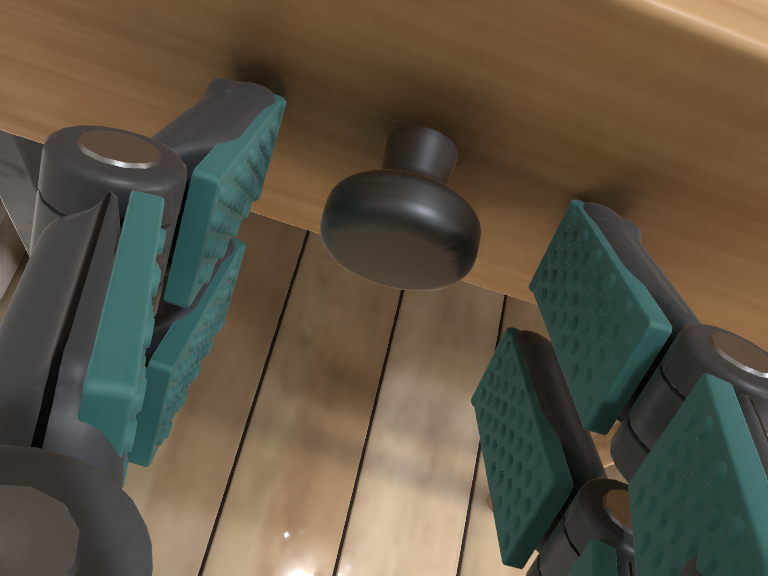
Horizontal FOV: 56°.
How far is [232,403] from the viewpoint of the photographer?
0.82m

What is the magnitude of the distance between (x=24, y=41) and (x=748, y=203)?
13.4cm

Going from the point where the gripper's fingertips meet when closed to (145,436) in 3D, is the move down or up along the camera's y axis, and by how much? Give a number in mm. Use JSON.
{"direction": "down", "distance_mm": 20}

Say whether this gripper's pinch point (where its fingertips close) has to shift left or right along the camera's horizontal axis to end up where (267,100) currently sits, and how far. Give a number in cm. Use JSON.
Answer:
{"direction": "left", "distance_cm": 2.0}

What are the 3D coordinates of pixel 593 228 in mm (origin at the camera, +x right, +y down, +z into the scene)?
(36, -10, 124)

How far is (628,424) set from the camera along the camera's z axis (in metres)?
0.10

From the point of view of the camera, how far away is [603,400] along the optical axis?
102 mm

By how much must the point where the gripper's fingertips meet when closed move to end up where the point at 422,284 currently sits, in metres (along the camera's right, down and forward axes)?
(0.007, -0.003, 0.001)

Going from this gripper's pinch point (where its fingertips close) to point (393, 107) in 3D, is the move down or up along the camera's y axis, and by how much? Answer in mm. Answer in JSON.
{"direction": "up", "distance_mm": 34}

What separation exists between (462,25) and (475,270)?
7.5 centimetres

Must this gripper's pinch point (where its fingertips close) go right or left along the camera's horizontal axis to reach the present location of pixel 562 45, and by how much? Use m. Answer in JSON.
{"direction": "right", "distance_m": 0.026}

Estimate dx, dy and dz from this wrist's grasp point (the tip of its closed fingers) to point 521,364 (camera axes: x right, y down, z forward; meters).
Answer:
(0.026, 0.012, 0.008)

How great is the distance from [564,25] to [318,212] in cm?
7.7

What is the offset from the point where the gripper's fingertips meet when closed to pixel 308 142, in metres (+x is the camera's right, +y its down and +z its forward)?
(-0.015, -0.031, 0.011)

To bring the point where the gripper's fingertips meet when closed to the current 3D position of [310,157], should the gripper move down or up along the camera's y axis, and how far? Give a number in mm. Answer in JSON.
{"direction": "up", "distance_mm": 29}

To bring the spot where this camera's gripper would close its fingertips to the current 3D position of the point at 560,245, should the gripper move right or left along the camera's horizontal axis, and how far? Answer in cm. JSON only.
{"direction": "right", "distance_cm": 3.3}

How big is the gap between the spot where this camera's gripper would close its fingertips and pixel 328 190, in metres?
0.04

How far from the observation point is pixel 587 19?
9.9 centimetres

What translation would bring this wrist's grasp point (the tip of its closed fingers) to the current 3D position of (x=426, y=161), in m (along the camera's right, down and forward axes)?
(0.007, -0.025, -0.003)

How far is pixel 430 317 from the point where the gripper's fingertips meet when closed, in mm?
800
